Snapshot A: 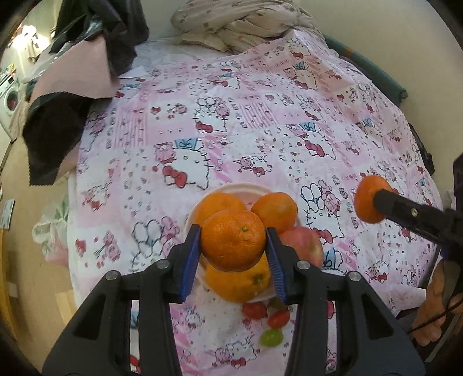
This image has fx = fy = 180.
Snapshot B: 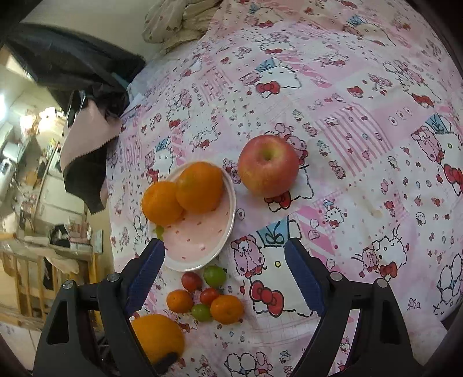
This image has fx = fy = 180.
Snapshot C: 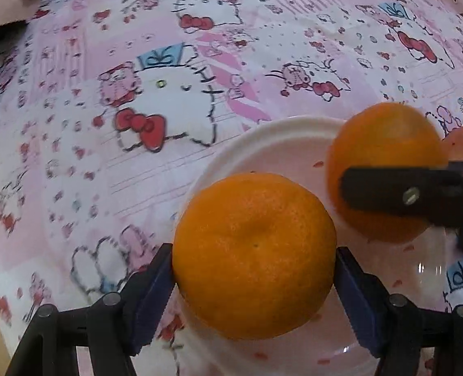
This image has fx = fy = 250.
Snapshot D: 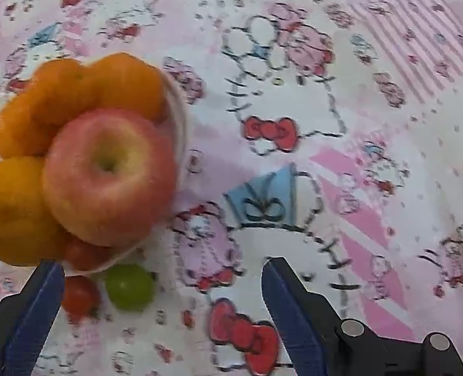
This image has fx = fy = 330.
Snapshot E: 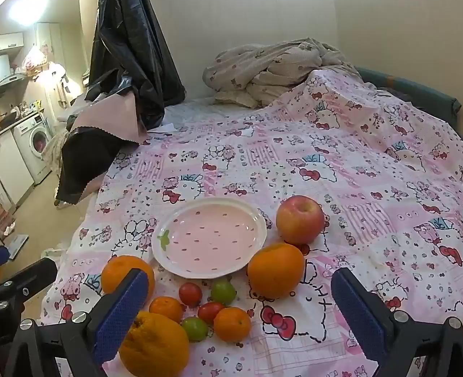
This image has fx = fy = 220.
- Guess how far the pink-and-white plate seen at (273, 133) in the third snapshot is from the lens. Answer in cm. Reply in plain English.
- Relative to the camera, the pink-and-white plate seen at (273, 133) in the third snapshot sits at a depth of 17.5 cm.
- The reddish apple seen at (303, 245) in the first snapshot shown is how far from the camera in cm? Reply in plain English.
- The reddish apple seen at (303, 245) in the first snapshot shown sits 20.1 cm from the camera.
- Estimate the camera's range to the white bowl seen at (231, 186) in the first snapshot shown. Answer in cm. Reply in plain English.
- The white bowl seen at (231, 186) in the first snapshot shown lies at roughly 31.1 cm from the camera.
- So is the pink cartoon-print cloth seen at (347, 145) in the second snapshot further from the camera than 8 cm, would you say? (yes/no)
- Yes
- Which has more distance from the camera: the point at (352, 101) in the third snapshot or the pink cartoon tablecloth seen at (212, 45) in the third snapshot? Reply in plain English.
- Comparing the point at (352, 101) in the third snapshot and the pink cartoon tablecloth seen at (212, 45) in the third snapshot, the more distant object is the pink cartoon tablecloth seen at (212, 45) in the third snapshot.
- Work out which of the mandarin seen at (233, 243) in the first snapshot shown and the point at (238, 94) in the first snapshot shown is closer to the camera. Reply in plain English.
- Measured from the camera, the closer of the mandarin seen at (233, 243) in the first snapshot shown and the point at (238, 94) in the first snapshot shown is the mandarin seen at (233, 243) in the first snapshot shown.
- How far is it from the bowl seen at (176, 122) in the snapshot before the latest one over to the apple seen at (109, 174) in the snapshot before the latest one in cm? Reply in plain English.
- As the crow flies, the bowl seen at (176, 122) in the snapshot before the latest one to the apple seen at (109, 174) in the snapshot before the latest one is 8.8 cm.
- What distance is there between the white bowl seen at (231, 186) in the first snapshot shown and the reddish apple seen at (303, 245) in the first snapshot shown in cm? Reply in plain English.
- Between the white bowl seen at (231, 186) in the first snapshot shown and the reddish apple seen at (303, 245) in the first snapshot shown, the distance is 16.0 cm.
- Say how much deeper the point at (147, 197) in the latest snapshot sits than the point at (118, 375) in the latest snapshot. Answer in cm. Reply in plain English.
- The additional distance from the camera to the point at (147, 197) in the latest snapshot, beyond the point at (118, 375) in the latest snapshot, is 33.3 cm.
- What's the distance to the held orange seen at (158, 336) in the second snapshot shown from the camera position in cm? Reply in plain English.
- As far as I can tell, the held orange seen at (158, 336) in the second snapshot shown is 14.7 cm from the camera.
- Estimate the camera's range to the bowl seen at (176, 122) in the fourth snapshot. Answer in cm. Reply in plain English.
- As far as I can tell, the bowl seen at (176, 122) in the fourth snapshot is 24.0 cm from the camera.
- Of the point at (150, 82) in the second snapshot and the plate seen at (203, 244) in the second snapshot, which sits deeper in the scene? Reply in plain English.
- Comparing the point at (150, 82) in the second snapshot with the plate seen at (203, 244) in the second snapshot, the object at greater depth is the point at (150, 82) in the second snapshot.
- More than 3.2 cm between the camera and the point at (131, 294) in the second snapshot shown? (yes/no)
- Yes
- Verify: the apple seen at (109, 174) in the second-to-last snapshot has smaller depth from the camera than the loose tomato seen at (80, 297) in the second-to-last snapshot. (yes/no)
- Yes
